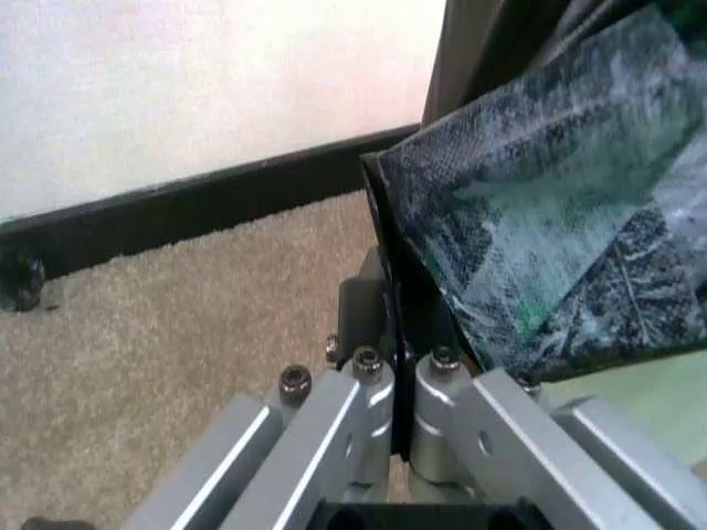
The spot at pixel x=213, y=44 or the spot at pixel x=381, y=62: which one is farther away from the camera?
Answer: The spot at pixel x=381, y=62.
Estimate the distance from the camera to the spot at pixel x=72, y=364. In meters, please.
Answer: Around 0.285 metres.
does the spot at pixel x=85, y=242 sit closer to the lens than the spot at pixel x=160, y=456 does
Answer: No.
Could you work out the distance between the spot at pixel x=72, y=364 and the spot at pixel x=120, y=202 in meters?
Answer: Around 0.113 metres.
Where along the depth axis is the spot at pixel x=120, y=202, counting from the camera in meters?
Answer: Around 0.328 metres.
